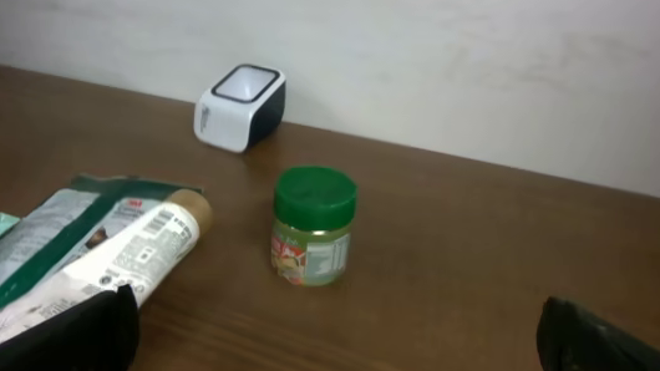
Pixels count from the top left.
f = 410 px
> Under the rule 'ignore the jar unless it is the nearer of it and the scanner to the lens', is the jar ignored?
no
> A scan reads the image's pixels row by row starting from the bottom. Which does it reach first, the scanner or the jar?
the jar
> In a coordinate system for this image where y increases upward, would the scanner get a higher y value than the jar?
yes
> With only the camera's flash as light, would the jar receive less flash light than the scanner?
no
